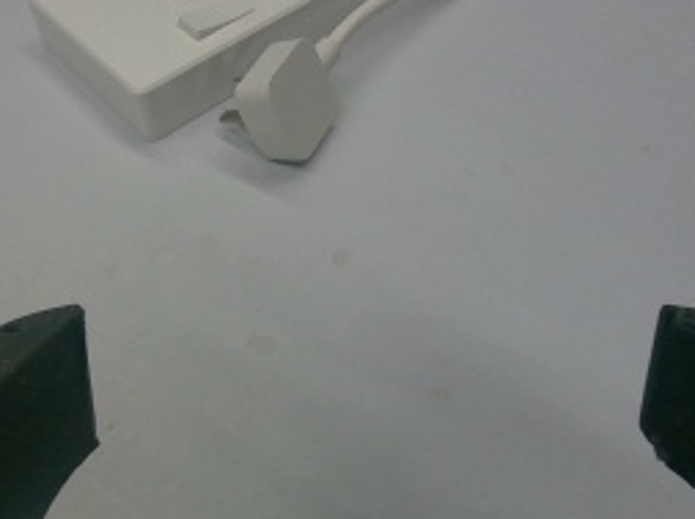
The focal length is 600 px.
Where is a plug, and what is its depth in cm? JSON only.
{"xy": [284, 111], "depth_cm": 21.2}
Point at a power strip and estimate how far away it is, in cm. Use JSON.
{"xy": [157, 26], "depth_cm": 23.7}
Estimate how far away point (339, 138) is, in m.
0.240
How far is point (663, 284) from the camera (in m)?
0.206
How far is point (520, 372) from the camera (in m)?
0.189
